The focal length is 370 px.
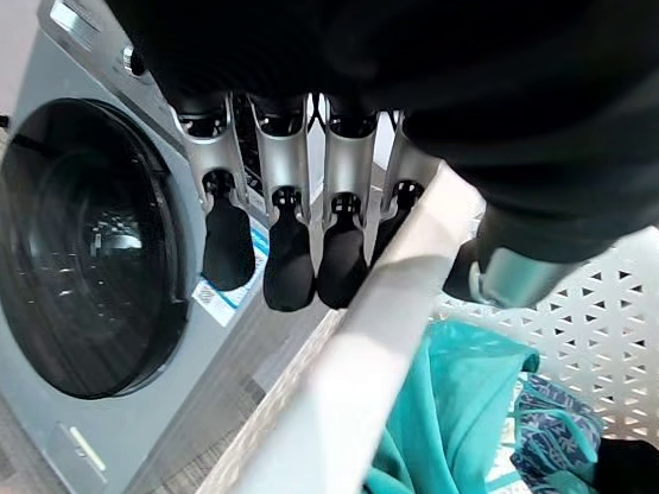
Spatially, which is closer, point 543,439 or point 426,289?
point 426,289

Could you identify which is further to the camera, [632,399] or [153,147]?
[153,147]

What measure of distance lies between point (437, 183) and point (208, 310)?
0.382 metres

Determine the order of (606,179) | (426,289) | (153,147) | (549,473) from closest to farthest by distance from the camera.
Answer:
(606,179) < (426,289) < (549,473) < (153,147)

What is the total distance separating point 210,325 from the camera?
44.4 cm

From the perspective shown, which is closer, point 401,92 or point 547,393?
point 401,92

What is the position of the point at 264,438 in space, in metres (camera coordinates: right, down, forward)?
(-0.012, 0.035, 0.065)

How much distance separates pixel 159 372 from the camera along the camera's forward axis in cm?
47.6

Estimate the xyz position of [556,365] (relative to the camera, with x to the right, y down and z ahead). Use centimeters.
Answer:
(13.3, 6.9, 21.7)

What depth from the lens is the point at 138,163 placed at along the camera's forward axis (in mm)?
455

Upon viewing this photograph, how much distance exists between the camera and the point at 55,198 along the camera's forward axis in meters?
0.542

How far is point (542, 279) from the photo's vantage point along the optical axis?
0.090 meters

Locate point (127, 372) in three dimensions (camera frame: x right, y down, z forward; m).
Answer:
(-0.257, 0.160, 0.462)

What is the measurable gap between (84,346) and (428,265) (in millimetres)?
555

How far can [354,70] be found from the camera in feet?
0.210

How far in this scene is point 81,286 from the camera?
20.47 inches

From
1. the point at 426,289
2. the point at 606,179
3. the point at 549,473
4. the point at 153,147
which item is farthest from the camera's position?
the point at 153,147

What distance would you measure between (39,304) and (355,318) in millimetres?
640

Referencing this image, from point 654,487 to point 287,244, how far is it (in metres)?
0.229

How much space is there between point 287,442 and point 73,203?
59.4 centimetres

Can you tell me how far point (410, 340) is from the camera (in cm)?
8.1

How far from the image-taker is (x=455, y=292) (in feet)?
0.363

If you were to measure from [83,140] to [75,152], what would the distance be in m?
0.025
